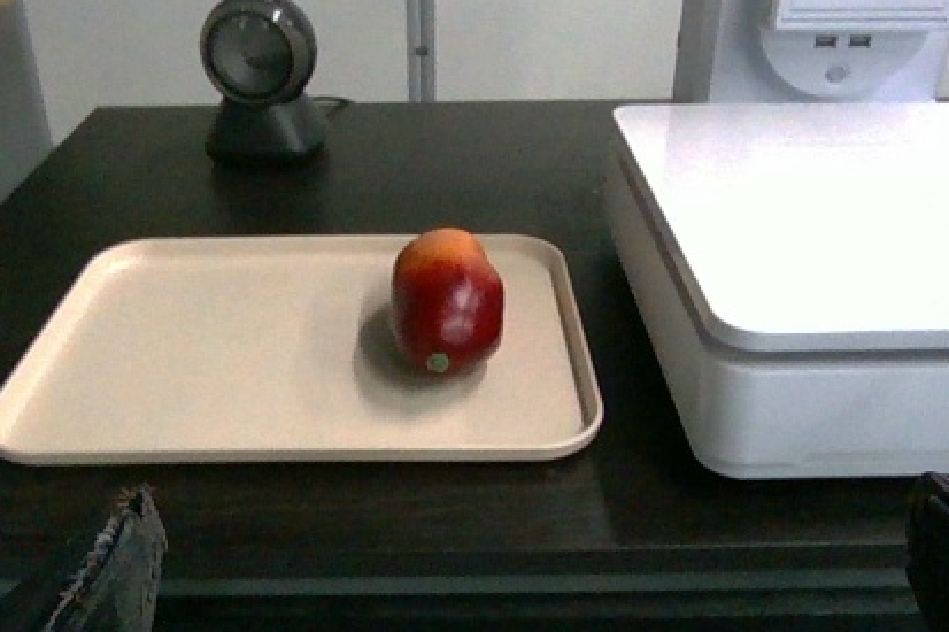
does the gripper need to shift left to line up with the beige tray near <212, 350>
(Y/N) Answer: Y
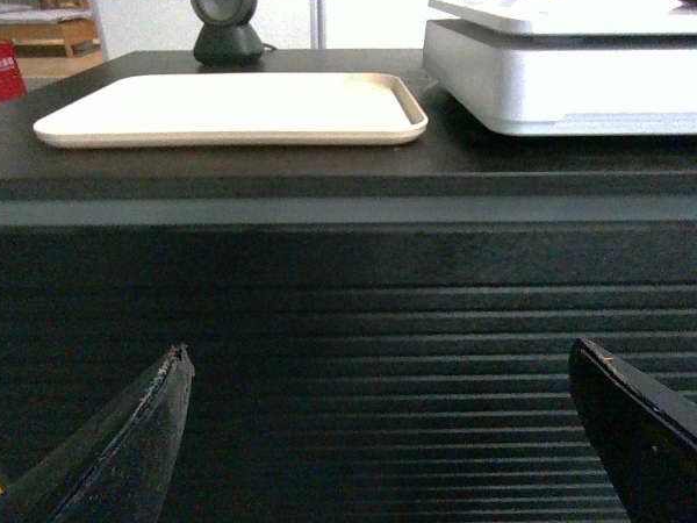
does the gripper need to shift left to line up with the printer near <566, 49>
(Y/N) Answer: N
